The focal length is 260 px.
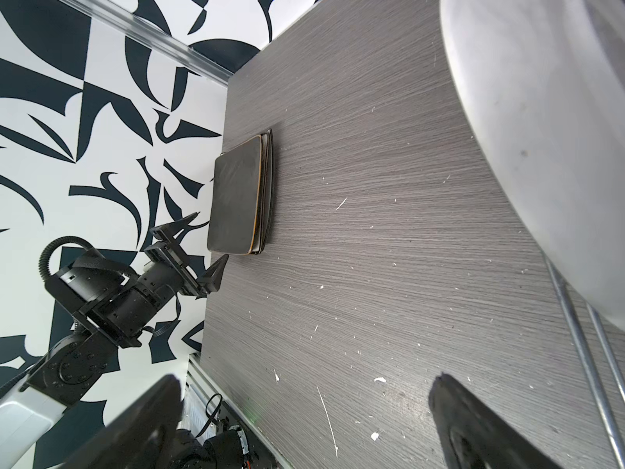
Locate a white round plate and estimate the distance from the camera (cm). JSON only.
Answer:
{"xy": [583, 162], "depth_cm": 8.5}

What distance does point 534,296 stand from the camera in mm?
217

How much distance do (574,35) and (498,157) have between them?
0.174 feet

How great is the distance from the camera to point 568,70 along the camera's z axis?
0.091m

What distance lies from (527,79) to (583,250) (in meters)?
0.055

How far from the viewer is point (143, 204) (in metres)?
0.629

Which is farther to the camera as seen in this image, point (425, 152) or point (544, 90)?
point (425, 152)

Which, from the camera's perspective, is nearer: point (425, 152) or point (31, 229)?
point (425, 152)

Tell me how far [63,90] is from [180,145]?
230 millimetres

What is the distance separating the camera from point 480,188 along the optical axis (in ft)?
0.830

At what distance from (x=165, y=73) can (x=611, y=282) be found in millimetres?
829

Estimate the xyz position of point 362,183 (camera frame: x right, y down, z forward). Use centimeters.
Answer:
(6.6, -6.4, 35.4)

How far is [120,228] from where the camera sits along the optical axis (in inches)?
23.61

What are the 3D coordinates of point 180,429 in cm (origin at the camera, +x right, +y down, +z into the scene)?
(-4.0, 5.5, 7.8)

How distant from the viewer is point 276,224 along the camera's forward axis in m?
0.486

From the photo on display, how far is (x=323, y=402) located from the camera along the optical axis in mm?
363

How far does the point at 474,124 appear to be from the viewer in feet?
0.294

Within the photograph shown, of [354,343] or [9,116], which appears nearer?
[354,343]
